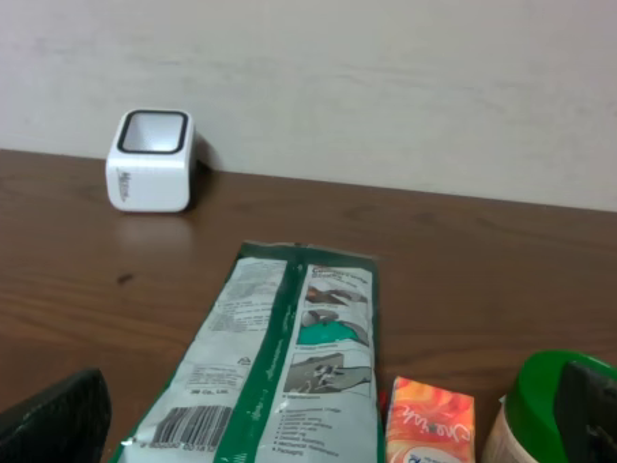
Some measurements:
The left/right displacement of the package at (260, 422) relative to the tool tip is 3.4 cm left.
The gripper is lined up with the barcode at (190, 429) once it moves 7.1 cm left and 11.4 cm down.
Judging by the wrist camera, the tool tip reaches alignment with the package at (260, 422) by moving down.
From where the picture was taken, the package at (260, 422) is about 23.6 cm away.
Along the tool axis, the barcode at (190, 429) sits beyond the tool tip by 9.7 cm.
